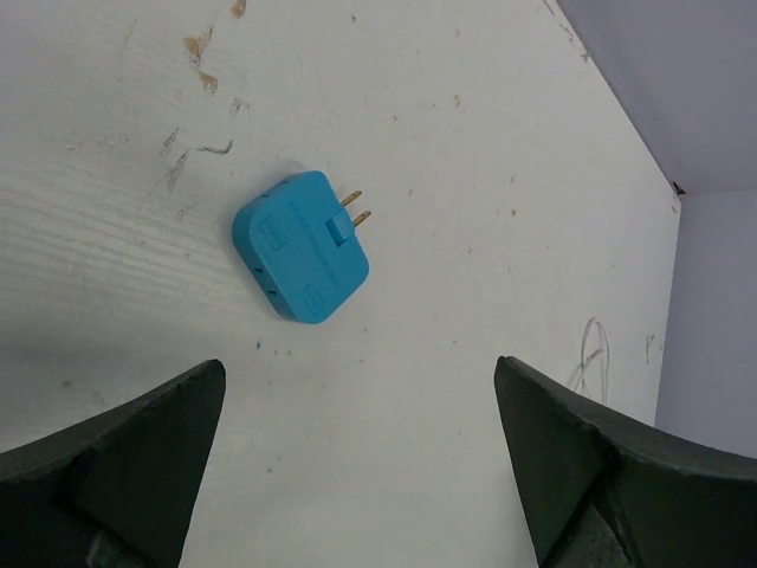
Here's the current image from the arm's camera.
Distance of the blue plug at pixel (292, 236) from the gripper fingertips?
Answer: ~3.4 inches
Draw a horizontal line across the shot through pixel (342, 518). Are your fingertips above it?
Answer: yes
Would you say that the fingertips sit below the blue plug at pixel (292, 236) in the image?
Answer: yes
